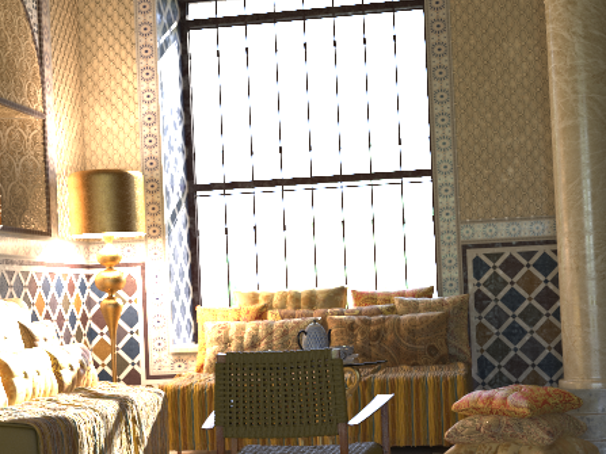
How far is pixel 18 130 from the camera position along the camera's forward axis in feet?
37.6

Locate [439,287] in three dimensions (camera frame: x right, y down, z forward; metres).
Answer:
(1.37, 0.61, 12.02)

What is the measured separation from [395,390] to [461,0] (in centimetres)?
407

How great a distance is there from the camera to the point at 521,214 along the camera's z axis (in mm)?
11915

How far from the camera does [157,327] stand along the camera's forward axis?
12.5m

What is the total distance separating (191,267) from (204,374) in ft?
7.19

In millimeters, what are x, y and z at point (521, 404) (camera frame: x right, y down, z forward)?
(1719, 1401, 9422)

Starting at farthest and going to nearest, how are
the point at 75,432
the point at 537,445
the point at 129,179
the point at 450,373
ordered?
the point at 129,179 > the point at 450,373 > the point at 537,445 > the point at 75,432

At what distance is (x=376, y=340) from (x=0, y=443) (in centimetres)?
437

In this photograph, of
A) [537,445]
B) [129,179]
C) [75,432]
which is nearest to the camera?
[75,432]

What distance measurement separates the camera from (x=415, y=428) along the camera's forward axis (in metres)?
10.7

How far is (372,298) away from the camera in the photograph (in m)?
12.0

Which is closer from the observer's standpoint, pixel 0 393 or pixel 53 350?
pixel 0 393

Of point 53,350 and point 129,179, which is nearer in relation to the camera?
point 53,350

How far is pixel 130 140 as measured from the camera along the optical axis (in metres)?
12.7

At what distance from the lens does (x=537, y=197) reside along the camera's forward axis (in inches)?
469

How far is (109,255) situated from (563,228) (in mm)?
4342

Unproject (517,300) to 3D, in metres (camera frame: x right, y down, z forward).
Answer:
(2.12, 0.73, 11.88)

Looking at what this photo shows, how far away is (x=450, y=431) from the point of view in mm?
9707

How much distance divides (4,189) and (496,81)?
193 inches

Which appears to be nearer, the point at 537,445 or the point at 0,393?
the point at 0,393

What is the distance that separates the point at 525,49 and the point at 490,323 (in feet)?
8.98

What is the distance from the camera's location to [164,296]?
12513mm
